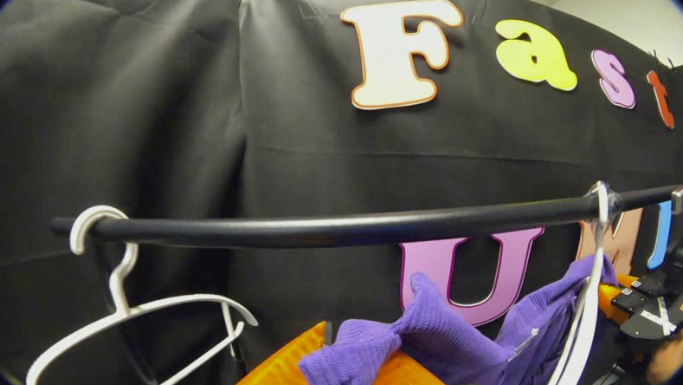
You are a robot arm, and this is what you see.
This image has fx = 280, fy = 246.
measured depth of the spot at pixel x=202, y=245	12.2 centimeters
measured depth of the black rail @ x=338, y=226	12.3 centimeters
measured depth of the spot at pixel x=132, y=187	28.2 centimeters
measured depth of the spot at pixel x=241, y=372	45.4 centimeters
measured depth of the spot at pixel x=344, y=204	49.3 centimeters
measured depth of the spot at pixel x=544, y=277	43.6 centimeters
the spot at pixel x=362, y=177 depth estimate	49.3 centimeters
